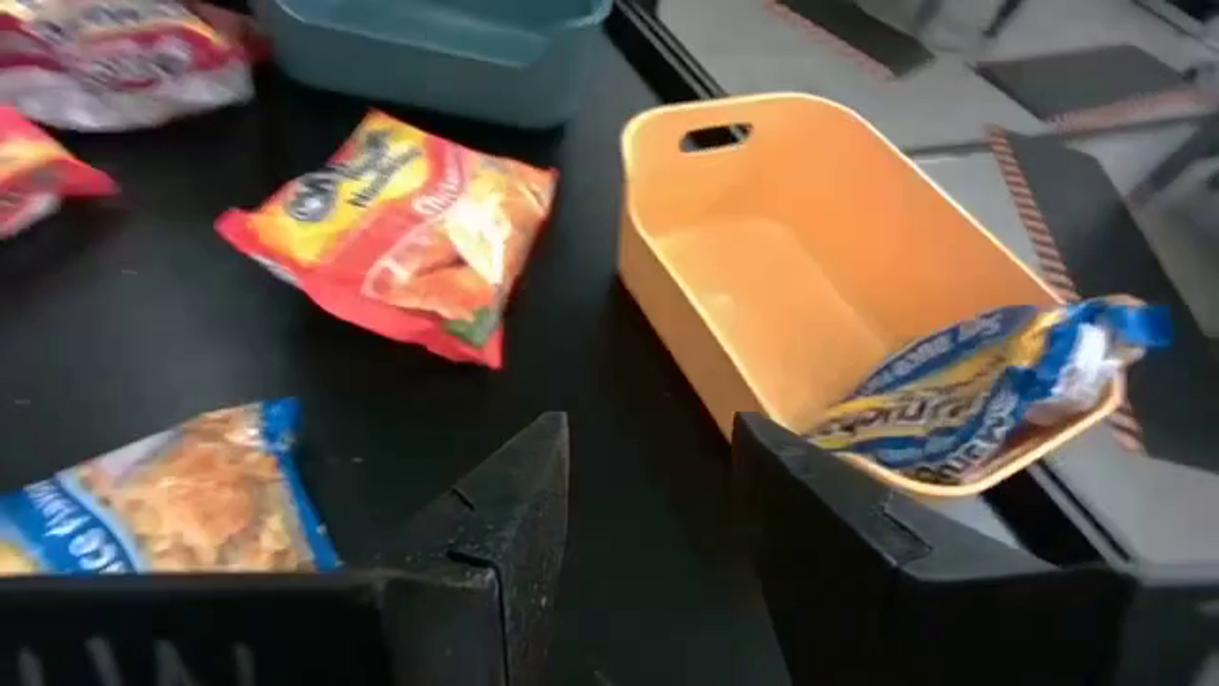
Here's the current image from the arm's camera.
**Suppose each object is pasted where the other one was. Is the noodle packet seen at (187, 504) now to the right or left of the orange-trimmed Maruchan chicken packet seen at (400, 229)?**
right

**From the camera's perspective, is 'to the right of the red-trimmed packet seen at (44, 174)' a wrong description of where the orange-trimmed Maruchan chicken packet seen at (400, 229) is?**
no

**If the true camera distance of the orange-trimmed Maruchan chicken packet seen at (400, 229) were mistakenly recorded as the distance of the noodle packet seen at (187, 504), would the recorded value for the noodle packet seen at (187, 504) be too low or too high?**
too high

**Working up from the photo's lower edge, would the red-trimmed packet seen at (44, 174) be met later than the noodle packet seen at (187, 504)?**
yes

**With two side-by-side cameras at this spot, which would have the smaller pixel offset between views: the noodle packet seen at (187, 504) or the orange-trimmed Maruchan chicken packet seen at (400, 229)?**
the orange-trimmed Maruchan chicken packet

